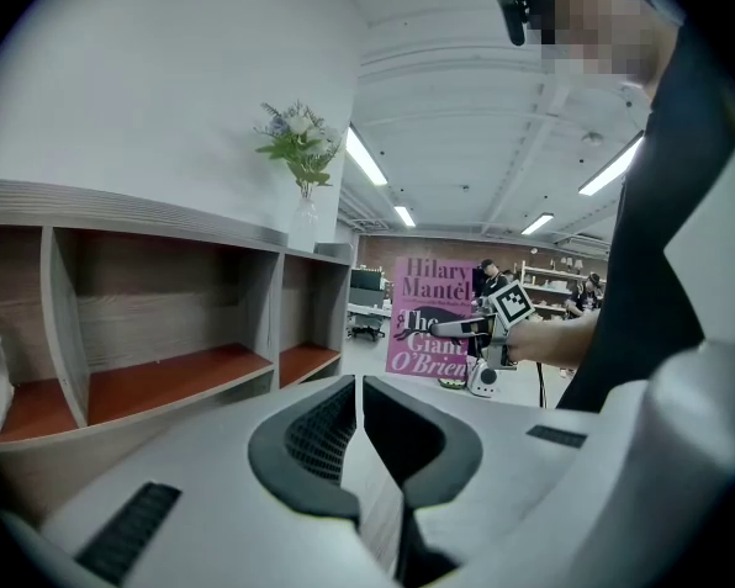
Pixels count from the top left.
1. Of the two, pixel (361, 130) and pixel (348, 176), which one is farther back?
Pixel (348, 176).
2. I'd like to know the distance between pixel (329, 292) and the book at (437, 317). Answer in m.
0.33 m.
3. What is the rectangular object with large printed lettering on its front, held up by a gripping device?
A book
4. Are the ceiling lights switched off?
No
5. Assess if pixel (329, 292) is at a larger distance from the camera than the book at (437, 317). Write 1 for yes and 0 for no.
1
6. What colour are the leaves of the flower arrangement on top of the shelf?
Green
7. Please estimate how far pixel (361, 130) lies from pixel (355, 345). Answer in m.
3.10 m.
